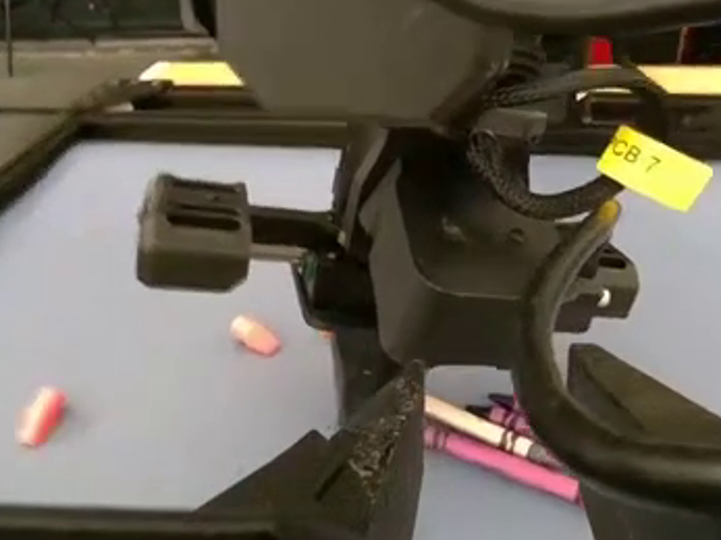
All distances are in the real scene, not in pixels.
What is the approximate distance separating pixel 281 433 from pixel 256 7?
20.2 cm

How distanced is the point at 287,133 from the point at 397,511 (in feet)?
1.51

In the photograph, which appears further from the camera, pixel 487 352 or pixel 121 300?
pixel 121 300

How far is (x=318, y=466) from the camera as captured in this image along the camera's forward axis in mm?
66

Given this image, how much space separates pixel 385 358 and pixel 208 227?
0.256ft

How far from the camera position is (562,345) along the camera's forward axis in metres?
0.31

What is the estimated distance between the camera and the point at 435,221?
181 millimetres

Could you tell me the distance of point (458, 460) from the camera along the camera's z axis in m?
0.27

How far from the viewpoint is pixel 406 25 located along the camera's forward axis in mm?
124

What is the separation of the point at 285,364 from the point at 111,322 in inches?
4.13

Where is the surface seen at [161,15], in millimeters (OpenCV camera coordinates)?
(-1036, -1336, 3594)

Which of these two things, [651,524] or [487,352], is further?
[487,352]

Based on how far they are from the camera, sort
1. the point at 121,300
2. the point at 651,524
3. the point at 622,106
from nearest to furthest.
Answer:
1. the point at 651,524
2. the point at 121,300
3. the point at 622,106

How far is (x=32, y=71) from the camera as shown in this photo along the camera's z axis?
3.33 meters

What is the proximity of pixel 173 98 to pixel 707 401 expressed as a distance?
47.6 centimetres

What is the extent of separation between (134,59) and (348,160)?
3444 millimetres

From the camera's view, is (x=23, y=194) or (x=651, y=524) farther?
(x=23, y=194)

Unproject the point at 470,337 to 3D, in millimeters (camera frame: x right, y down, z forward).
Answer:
(28, 17, 166)

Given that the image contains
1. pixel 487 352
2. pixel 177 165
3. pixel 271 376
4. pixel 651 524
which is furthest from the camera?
pixel 177 165

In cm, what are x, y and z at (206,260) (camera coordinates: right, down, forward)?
(-4.5, -0.3, 20.4)

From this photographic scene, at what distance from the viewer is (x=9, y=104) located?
2997 millimetres

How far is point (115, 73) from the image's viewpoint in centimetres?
320.1

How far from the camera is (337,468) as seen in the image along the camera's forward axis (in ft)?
0.21
